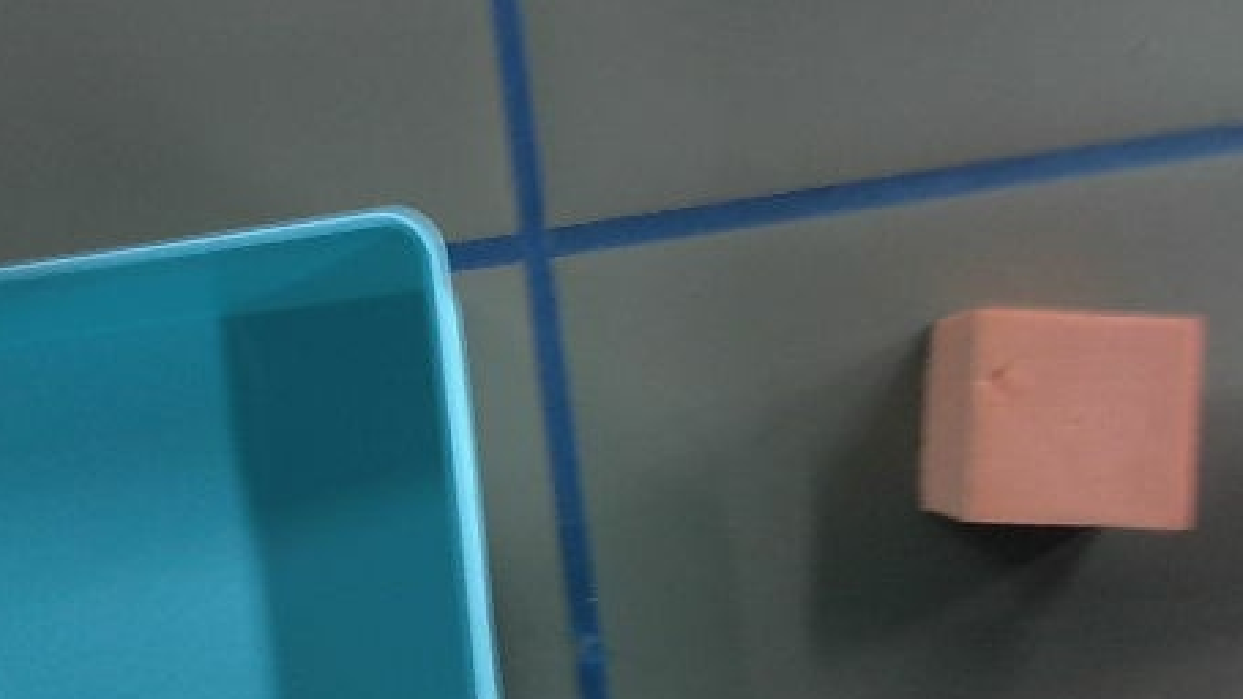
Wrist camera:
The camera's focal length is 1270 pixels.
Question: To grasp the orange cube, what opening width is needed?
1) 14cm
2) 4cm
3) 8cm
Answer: 3

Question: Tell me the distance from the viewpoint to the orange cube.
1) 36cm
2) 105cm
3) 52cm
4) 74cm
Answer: 1

